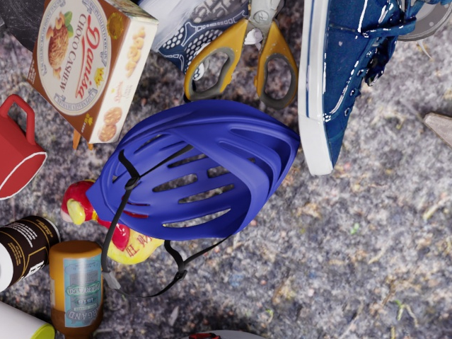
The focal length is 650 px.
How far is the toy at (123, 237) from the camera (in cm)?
80.6
